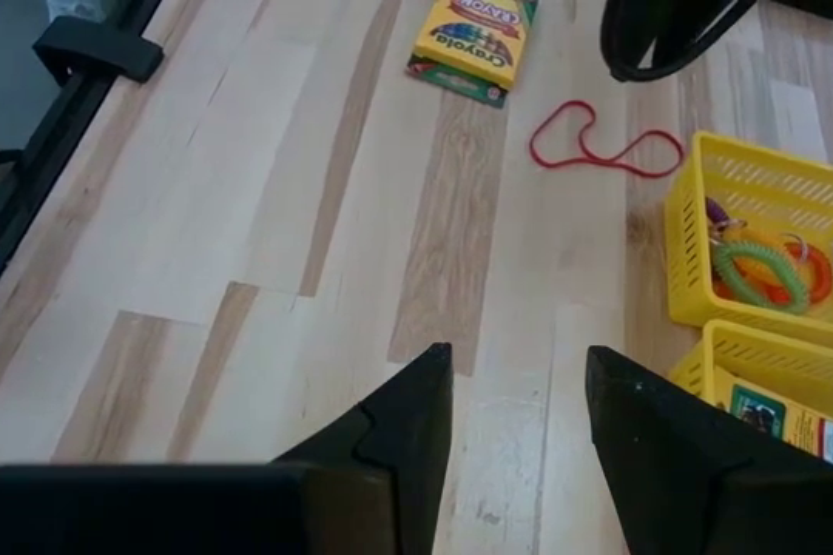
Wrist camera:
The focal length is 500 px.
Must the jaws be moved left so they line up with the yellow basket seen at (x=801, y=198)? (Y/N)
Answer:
N
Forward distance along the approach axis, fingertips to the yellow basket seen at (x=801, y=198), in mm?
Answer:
The yellow basket seen at (x=801, y=198): 230 millimetres.
